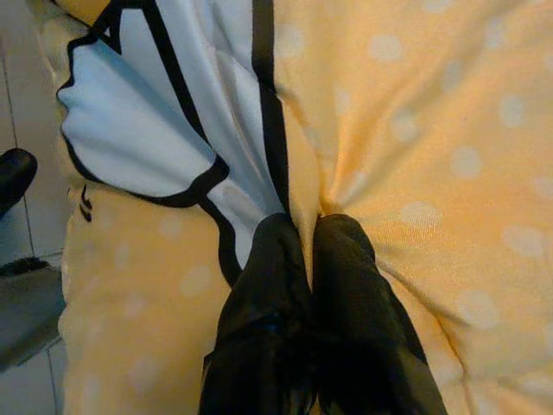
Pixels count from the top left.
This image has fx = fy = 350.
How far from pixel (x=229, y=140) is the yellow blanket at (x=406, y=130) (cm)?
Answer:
5.2 cm
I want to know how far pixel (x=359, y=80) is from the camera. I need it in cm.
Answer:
10.1 cm
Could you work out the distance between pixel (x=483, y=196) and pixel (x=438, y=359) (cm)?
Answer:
4.8 cm
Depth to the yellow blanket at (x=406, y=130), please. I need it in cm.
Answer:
10.2 cm
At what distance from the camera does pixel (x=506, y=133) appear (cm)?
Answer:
10.4 cm
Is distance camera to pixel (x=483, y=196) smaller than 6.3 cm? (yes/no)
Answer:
no
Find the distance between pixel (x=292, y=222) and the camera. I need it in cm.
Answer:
8.3 cm
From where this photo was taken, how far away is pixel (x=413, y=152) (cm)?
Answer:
10.1 cm
